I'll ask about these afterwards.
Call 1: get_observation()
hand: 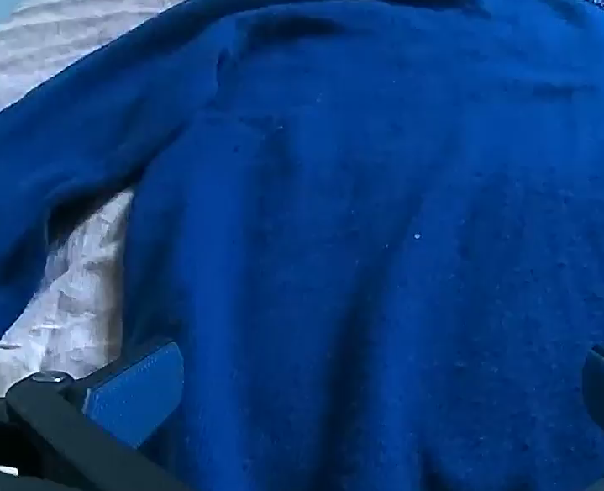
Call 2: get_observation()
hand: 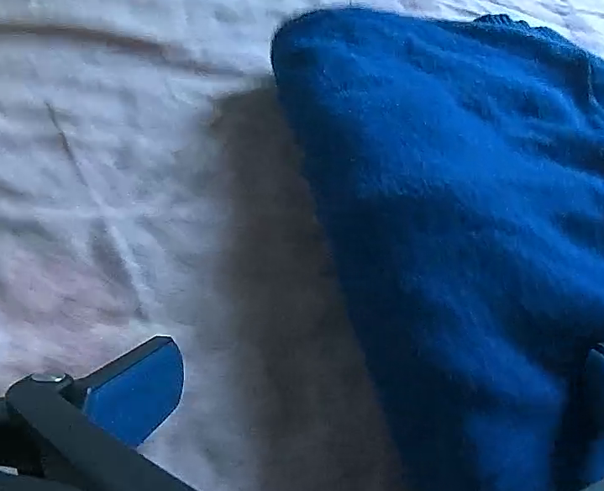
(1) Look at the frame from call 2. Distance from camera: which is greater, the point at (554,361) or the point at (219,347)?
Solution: The point at (219,347), by depth.
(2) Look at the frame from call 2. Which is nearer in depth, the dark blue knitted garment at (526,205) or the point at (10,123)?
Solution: The dark blue knitted garment at (526,205) is closer to the camera.
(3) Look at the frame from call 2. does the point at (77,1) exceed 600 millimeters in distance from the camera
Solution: No
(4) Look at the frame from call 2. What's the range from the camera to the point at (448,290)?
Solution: 152 millimeters.
